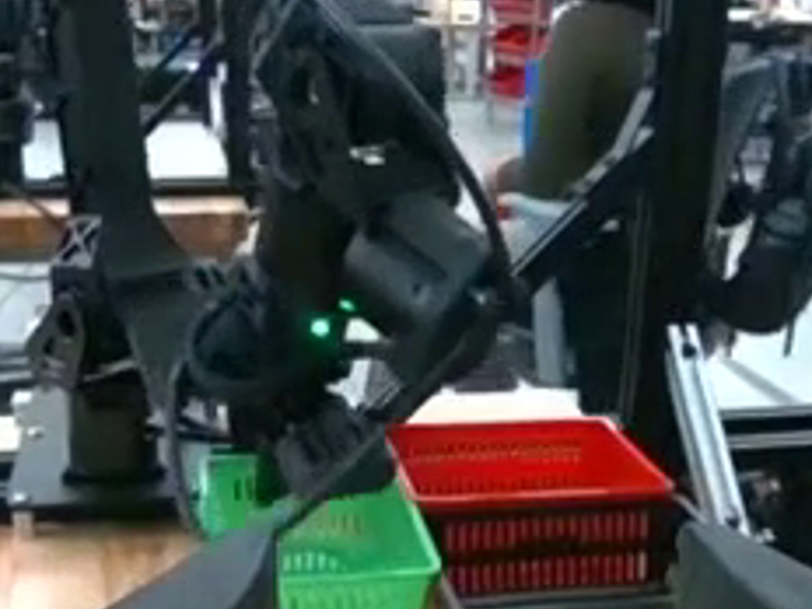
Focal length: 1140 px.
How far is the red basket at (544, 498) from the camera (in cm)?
65.7
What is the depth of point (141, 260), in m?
0.672
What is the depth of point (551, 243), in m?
0.729
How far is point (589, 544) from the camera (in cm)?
65.2
